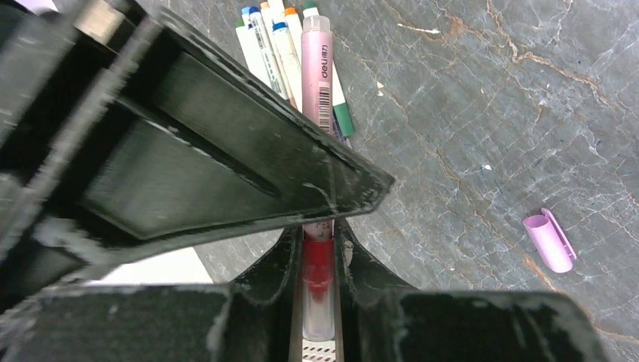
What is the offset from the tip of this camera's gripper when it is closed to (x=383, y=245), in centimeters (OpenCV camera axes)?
(6.4, 4.8, 19.4)

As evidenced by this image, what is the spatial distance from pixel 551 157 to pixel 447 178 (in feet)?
0.247

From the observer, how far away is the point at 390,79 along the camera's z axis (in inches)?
10.77

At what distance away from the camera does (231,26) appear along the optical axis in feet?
1.165

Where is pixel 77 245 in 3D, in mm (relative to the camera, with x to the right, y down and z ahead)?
(-65, 17, 85)

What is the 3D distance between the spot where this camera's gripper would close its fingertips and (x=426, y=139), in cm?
16.2

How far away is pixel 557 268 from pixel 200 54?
0.863ft

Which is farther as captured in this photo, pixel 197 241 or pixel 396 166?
pixel 396 166

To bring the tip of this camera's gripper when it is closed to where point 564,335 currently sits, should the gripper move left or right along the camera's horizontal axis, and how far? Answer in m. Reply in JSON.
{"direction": "right", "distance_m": 0.026}

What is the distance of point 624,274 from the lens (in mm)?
226

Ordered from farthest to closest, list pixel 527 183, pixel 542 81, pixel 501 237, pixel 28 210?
pixel 501 237, pixel 527 183, pixel 542 81, pixel 28 210

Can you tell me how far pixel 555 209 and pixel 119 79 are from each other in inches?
10.77

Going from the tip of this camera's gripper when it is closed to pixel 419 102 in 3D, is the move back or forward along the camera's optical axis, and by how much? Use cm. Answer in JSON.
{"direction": "forward", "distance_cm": 11.7}

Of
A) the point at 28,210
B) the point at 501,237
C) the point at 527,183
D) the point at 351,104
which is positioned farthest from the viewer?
the point at 351,104

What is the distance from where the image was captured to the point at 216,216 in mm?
98

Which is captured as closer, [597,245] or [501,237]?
[597,245]

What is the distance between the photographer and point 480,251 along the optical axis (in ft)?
0.927

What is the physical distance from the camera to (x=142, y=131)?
9.0cm

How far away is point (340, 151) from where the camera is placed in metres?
0.103

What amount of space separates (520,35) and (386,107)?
10.8 cm

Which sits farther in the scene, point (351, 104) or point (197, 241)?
point (351, 104)

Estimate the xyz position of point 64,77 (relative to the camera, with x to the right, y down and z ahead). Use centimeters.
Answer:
(-6.5, -2.6, 8.0)

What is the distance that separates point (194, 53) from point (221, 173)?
34mm

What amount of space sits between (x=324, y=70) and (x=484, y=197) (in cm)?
20.5

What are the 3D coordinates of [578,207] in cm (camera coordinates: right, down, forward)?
(17.9, 1.8, 22.8)

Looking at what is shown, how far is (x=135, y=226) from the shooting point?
9.3 cm

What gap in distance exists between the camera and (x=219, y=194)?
0.321ft
